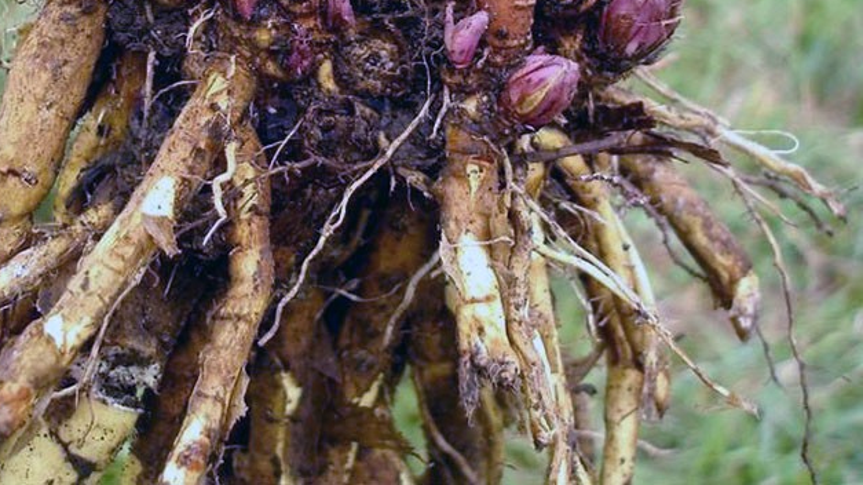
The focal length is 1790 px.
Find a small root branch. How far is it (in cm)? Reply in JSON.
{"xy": [701, 237], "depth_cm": 50.5}
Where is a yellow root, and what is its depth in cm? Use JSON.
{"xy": [105, 266], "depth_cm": 41.3}
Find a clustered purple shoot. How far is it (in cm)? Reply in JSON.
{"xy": [644, 14], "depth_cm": 43.6}
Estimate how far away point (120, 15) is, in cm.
45.3
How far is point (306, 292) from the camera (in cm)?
47.7
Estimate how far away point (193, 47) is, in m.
0.442
